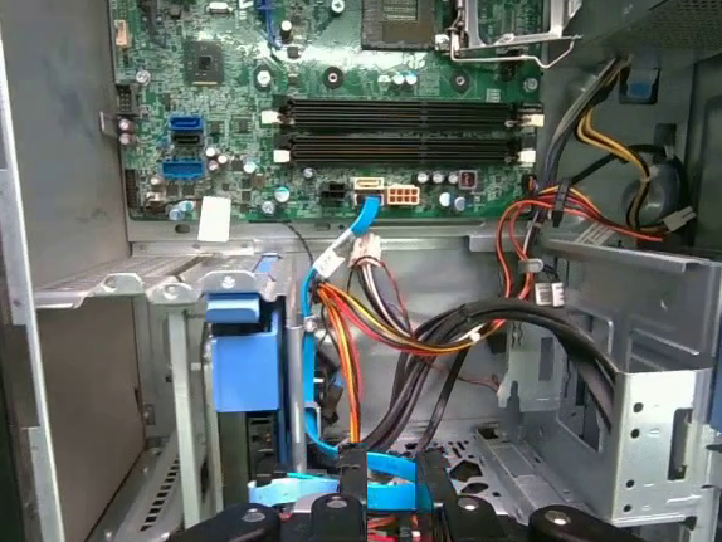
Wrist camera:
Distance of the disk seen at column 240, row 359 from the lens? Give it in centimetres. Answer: 16.4 cm
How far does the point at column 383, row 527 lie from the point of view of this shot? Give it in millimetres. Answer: 173 mm
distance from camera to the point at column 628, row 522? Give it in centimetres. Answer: 18.2 cm
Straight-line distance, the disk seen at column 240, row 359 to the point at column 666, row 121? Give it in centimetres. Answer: 31.6 cm
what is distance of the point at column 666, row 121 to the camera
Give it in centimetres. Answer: 32.6 cm
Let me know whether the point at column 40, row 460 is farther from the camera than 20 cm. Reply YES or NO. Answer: NO
